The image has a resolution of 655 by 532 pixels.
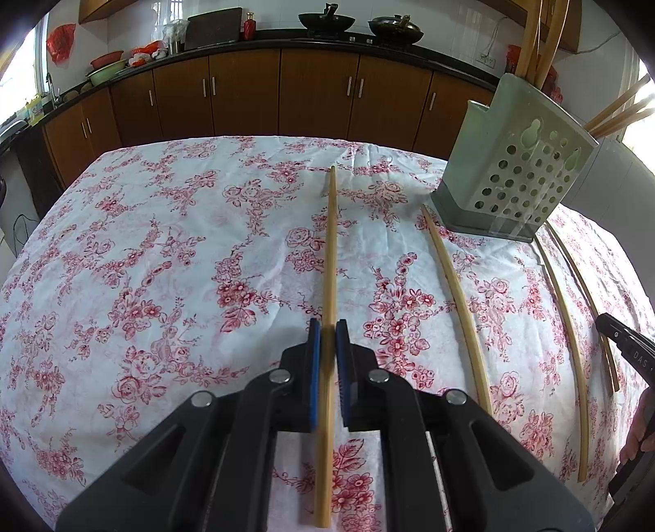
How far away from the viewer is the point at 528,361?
0.123 m

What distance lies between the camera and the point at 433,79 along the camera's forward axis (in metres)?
0.919

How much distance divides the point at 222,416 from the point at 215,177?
0.212m

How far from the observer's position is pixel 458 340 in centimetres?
13.3

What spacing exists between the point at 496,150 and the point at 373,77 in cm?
118.1

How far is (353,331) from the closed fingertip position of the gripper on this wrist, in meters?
0.015

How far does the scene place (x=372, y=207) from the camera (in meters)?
0.202

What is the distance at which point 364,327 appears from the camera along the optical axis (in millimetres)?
134

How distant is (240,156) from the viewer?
0.240 metres

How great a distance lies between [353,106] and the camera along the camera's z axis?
1.087m

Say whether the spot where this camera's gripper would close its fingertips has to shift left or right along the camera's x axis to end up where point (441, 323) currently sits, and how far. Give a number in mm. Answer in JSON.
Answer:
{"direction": "right", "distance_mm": 71}

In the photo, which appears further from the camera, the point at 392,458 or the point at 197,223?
the point at 197,223

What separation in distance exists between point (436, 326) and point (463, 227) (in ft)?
0.353

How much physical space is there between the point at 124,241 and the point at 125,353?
9.8 cm

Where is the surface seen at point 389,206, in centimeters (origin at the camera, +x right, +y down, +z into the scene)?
(5.5, -5.2, 20.7)

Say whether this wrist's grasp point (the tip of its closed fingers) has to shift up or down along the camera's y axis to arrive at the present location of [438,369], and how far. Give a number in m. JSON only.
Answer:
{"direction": "down", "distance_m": 0.022}

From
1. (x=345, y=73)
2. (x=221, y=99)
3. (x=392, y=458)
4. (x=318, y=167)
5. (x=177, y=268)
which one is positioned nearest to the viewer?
(x=392, y=458)

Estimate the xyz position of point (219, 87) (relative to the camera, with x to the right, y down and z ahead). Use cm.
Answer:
(-55.3, -93.0, 97.2)

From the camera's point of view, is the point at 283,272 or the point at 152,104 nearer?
the point at 283,272

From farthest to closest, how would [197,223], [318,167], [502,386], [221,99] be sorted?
1. [221,99]
2. [318,167]
3. [197,223]
4. [502,386]

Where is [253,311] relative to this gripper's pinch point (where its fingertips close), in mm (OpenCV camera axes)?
(-40, -10, 2)

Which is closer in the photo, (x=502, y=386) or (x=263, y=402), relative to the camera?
(x=263, y=402)

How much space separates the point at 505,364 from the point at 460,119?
1433mm

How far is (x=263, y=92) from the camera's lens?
102.2 centimetres

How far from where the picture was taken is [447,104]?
1.012 metres

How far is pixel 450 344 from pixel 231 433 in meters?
0.127

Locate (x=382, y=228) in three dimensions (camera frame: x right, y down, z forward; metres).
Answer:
(0.043, -0.030, 0.188)
